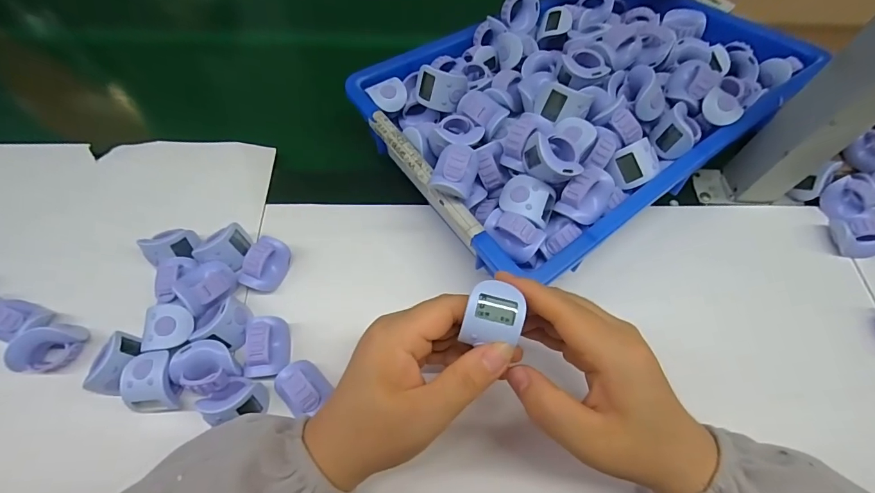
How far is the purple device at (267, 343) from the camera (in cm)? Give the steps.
Opposite edges: (266, 316), (266, 377)
Physical size ≈ 4.4 cm
Size in the image = 377 − 316 = 61 px
Focal length ≈ 410 px
Depth = focal length × physical size / size in the image = 410 × 4.4 / 61 = 29.6 cm
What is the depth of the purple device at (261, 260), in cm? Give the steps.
Opposite edges: (276, 238), (254, 289)
Physical size ≈ 4.3 cm
Size in the image = √((276 − 254)² + (289 − 238)²) = 56 px
Depth = focal length × physical size / size in the image = 410 × 4.3 / 56 = 31.5 cm
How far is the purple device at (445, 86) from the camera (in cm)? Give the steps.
Opposite edges: (417, 76), (468, 89)
Physical size ≈ 4.4 cm
Size in the image = √((468 − 417)² + (89 − 76)²) = 53 px
Depth = focal length × physical size / size in the image = 410 × 4.4 / 53 = 34.0 cm
